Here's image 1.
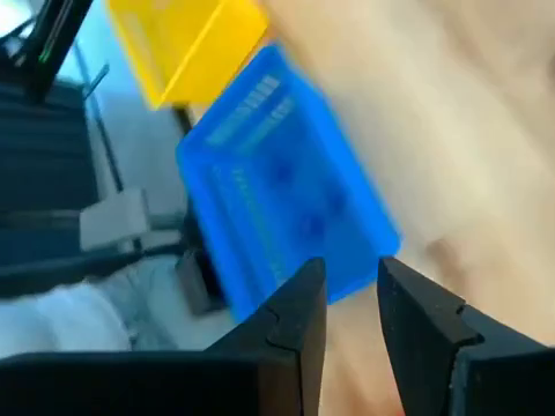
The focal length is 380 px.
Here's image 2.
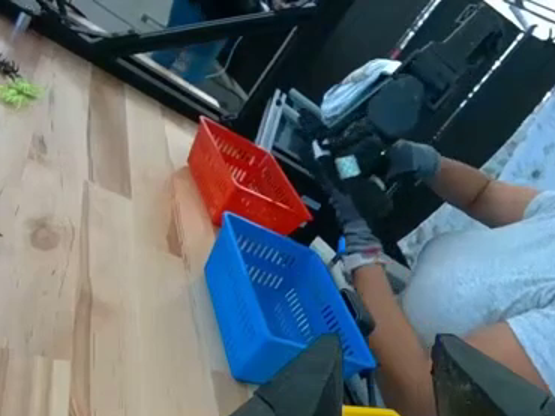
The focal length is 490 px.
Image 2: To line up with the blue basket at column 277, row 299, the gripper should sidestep left.
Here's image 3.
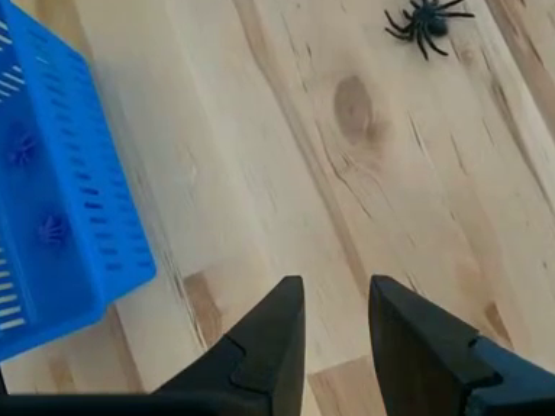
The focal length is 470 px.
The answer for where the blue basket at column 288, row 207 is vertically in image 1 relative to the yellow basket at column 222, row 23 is down.
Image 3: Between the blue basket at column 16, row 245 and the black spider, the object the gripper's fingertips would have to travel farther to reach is the blue basket.
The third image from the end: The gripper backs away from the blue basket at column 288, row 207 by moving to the right.
